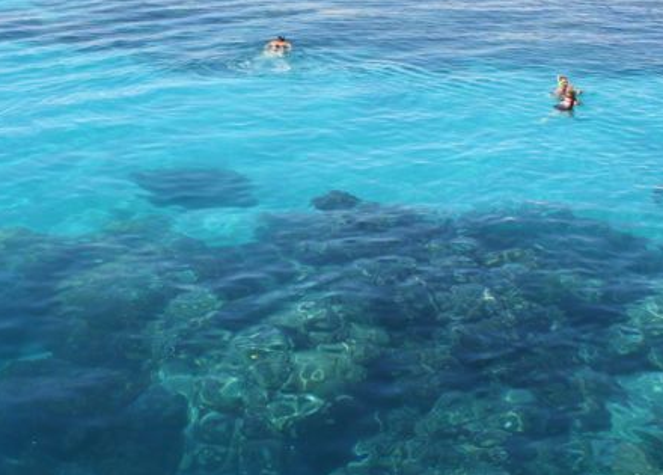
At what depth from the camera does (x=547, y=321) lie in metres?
14.8

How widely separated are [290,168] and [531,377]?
10208 millimetres

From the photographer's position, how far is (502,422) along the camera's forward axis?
12406 millimetres

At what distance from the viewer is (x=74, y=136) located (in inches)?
892

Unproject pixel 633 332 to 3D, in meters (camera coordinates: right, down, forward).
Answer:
(5.55, 1.71, 14.71)

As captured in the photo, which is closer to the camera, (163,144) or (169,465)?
(169,465)

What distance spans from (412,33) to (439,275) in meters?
21.3

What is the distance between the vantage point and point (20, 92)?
25.8 m

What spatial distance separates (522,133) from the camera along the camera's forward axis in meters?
24.5

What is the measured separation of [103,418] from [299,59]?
69.5ft

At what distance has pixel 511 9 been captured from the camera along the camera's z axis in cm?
3934

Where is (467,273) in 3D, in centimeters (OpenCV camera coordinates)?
(279, 71, 1610)

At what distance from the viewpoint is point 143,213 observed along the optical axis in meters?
18.5

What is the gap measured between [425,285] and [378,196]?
477 centimetres

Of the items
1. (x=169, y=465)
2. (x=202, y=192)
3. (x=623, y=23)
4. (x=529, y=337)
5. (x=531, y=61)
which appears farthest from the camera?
(x=623, y=23)

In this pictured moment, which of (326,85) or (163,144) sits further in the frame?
(326,85)

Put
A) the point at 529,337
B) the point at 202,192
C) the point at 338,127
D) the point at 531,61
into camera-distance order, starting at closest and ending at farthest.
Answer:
the point at 529,337
the point at 202,192
the point at 338,127
the point at 531,61

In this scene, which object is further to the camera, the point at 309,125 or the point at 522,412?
the point at 309,125

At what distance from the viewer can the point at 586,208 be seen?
1953cm

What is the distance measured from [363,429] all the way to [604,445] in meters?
3.63

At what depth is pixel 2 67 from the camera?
92.5 feet

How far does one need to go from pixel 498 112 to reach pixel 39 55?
716 inches

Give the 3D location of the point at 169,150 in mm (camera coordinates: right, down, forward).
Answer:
(-4814, -2598, 22197)
